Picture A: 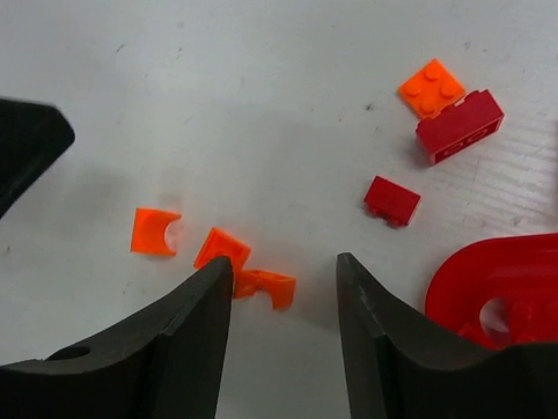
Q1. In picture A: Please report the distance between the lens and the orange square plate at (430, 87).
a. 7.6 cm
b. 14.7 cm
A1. b

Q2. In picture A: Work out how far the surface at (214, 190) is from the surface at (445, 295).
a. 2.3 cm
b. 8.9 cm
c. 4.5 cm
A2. b

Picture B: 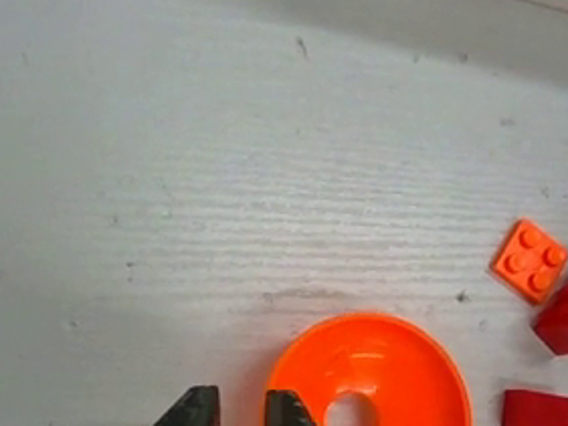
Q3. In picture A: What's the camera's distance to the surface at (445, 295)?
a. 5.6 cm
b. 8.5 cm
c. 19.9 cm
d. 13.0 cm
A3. d

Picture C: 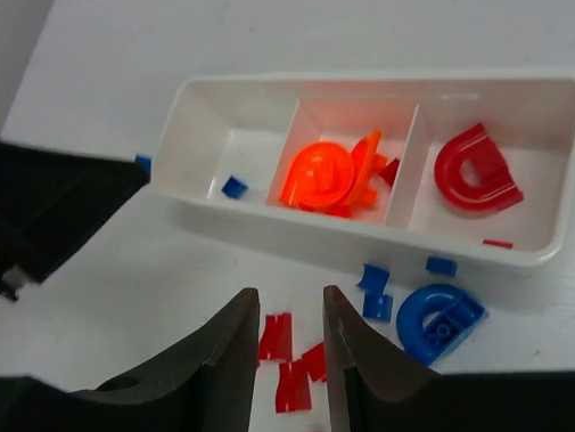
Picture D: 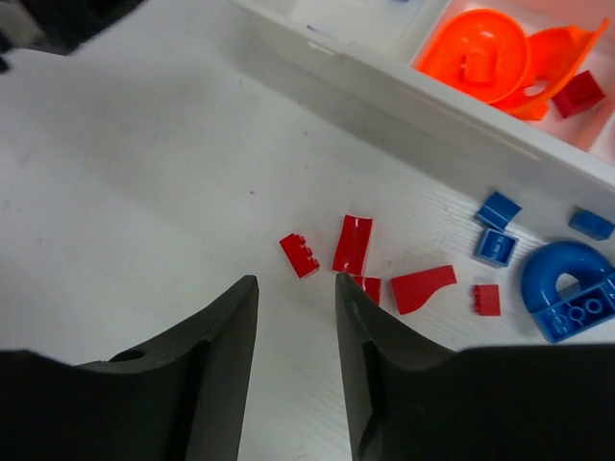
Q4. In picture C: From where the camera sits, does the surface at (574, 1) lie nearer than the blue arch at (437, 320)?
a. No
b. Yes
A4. a

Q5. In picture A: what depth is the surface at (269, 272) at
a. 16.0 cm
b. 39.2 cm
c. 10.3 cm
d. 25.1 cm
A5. a

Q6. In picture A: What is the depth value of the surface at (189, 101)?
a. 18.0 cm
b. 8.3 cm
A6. a

